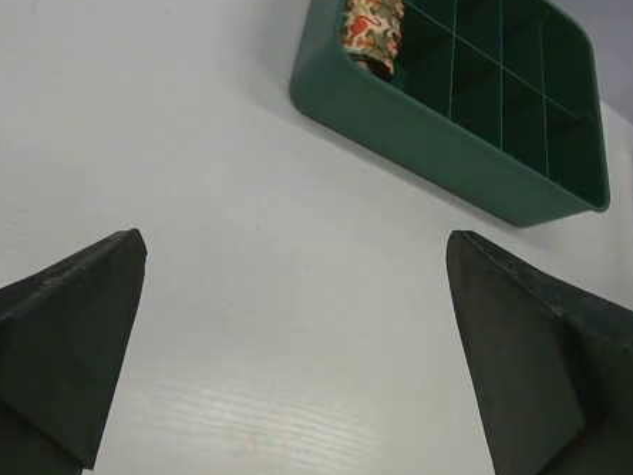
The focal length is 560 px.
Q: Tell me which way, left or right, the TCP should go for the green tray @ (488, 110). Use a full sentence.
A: With the gripper as reference, the green tray @ (488, 110) sits to the right.
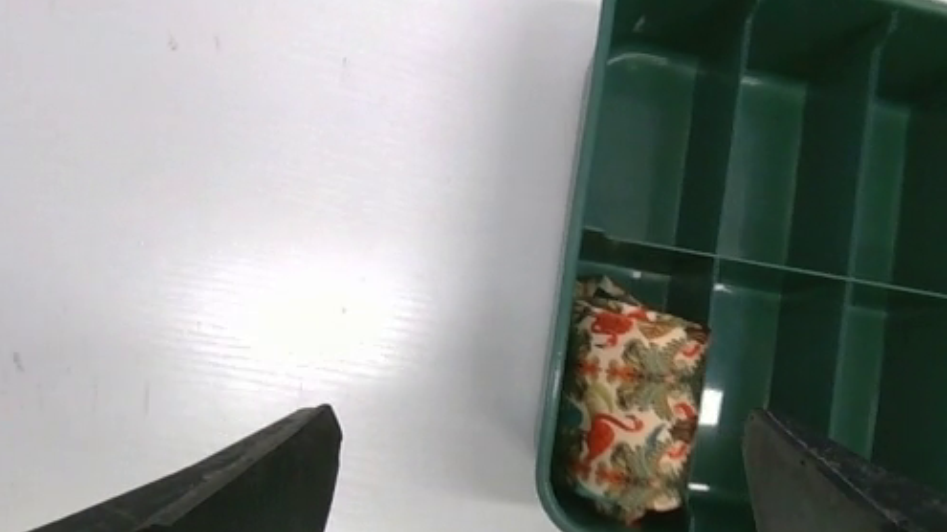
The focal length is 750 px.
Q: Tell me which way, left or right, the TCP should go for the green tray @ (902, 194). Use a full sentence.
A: With the gripper as reference, the green tray @ (902, 194) sits to the right.
